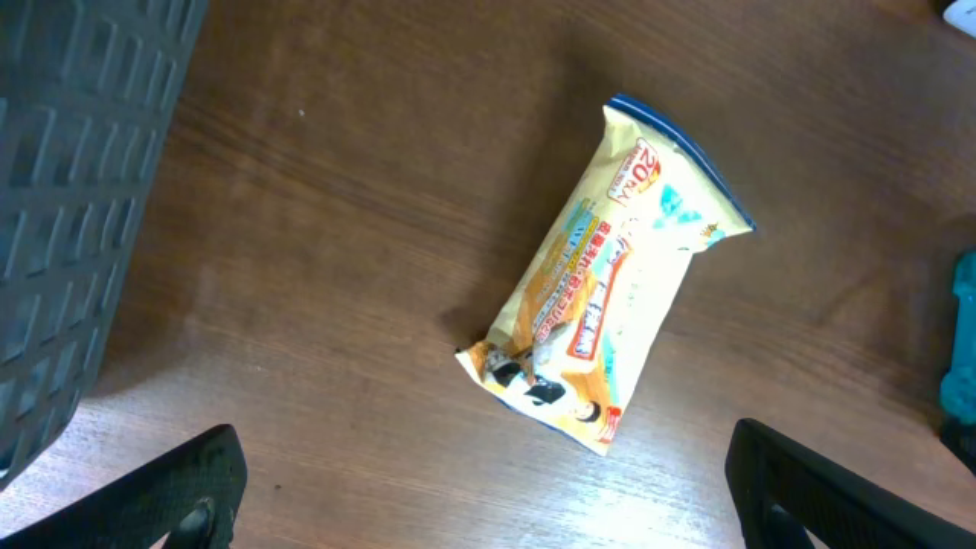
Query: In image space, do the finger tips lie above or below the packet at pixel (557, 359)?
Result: below
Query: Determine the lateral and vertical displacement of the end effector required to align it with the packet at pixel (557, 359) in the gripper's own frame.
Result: 0.041 m to the right and 0.103 m down
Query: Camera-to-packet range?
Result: 0.295 m
